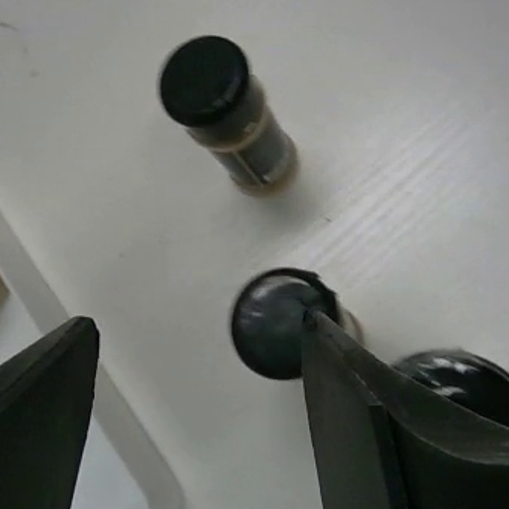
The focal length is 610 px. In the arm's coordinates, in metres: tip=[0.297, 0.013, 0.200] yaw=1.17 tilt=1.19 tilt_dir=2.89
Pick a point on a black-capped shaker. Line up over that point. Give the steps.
Black-capped shaker: at (278, 322)
Spot straight below the gripper: (276, 357)
Error right in the picture ≈ 0.001 m
Error up in the picture ≈ 0.012 m
Picture right, in the arm's axes = (cos(yaw), sin(yaw)) = (cos(1.17), sin(1.17)) = (0.390, 0.921)
Picture up, in the arm's axes = (-sin(yaw), cos(yaw)) = (-0.921, 0.390)
Move = error right * picture right + error up * picture up = 0.001 * (0.390, 0.921) + 0.012 * (-0.921, 0.390) = (-0.011, 0.006) m
Target = tip + move = (0.297, 0.013) + (-0.011, 0.006) = (0.286, 0.019) m
Length of the move = sqrt((-0.011)^2 + 0.006^2) = 0.013 m
Lined up before the move (within 0.02 m)? 0.013 < 0.02, so yes
